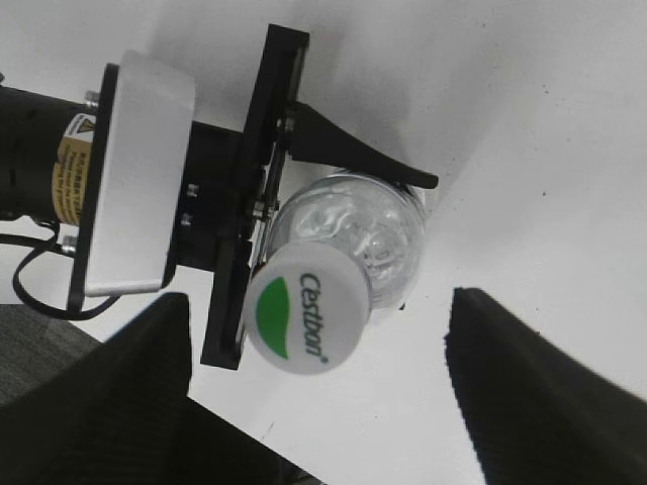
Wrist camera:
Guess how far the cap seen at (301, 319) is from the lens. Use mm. About 122 millimetres
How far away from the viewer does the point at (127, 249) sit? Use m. About 0.149 metres
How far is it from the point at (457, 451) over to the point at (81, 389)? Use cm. About 29.0 centimetres
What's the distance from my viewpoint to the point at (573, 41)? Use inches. About 10.2 inches
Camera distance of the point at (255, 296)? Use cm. About 12.4 centimetres
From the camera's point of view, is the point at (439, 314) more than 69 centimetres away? Nope
